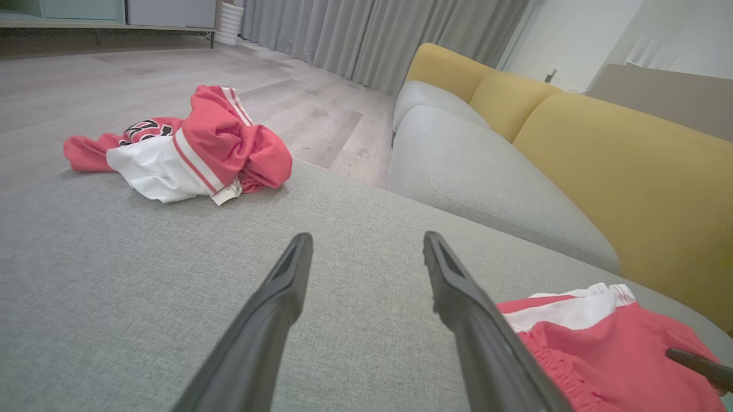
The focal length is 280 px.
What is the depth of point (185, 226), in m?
0.25
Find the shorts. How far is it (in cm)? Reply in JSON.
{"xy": [606, 355], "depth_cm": 24.4}
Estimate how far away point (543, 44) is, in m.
2.30
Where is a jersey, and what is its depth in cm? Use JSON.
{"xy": [189, 143], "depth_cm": 25.4}
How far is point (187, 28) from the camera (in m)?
2.04
